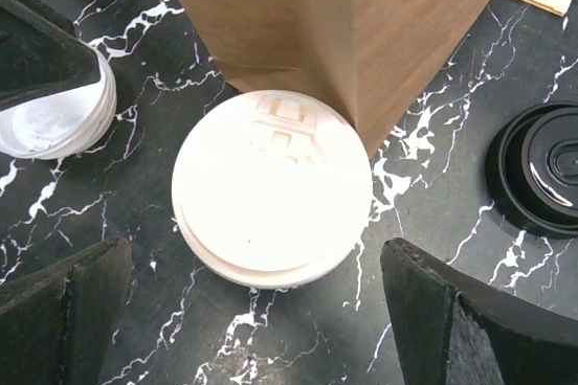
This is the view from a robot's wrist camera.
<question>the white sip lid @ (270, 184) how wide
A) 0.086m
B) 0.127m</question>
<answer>A)</answer>
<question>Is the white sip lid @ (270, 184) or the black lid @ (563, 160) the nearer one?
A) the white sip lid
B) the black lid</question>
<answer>A)</answer>
